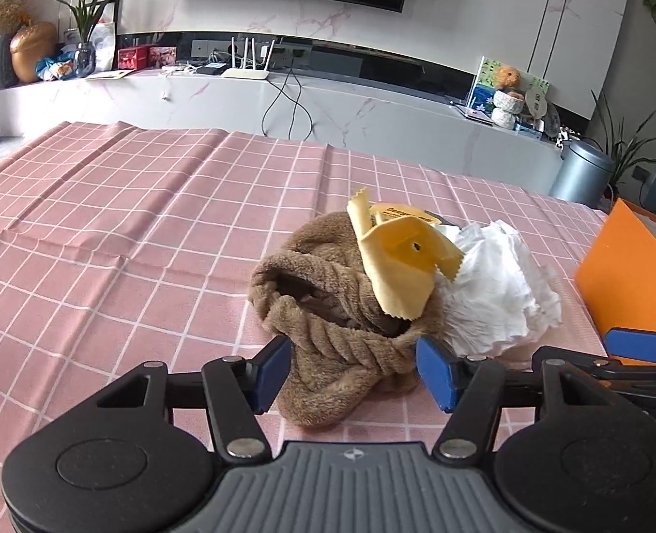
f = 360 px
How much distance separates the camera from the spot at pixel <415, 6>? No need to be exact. About 1.3 meters
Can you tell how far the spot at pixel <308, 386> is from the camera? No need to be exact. About 0.2 meters
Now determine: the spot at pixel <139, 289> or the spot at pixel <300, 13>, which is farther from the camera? The spot at pixel <300, 13>
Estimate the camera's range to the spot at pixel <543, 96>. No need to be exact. About 1.4 meters
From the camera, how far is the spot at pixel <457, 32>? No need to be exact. About 1.3 meters
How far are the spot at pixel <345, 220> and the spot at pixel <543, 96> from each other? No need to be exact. About 1.7 meters
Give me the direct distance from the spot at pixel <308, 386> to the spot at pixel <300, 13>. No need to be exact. About 1.6 meters
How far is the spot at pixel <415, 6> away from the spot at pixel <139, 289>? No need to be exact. About 1.6 meters
